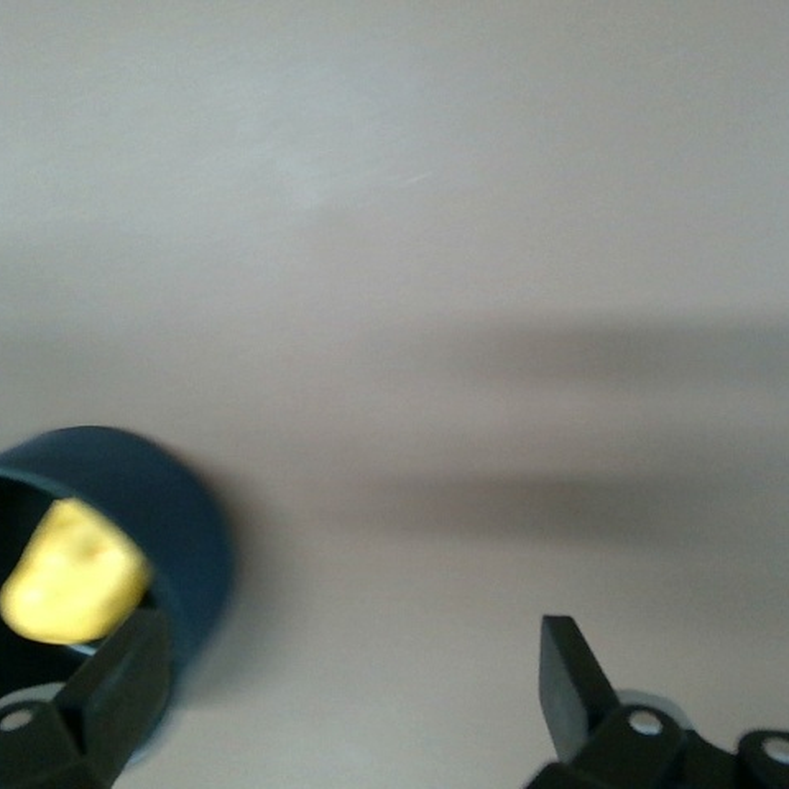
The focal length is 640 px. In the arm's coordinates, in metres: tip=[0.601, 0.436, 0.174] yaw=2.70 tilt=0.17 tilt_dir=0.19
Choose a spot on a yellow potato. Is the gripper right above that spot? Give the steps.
Yellow potato: pixel (78, 579)
Going straight down, the gripper lands at: (424, 437)
Error right in the picture: about -0.180 m
Error up in the picture: about -0.069 m
Picture right, in the arm's axes = (cos(yaw), sin(yaw)) = (cos(2.70), sin(2.70)) = (-0.904, 0.427)
Picture up, in the arm's axes = (-sin(yaw), cos(yaw)) = (-0.427, -0.904)
Move = error right * picture right + error up * picture up = -0.180 * (-0.904, 0.427) + (-0.069) * (-0.427, -0.904) = (0.192, -0.014) m
Target = tip + move = (0.601, 0.436) + (0.192, -0.014) = (0.793, 0.422) m
Length of the move = sqrt(0.192^2 + (-0.014)^2) = 0.193 m
Lined up (within 0.02 m)? 0.193 >= 0.02, so no
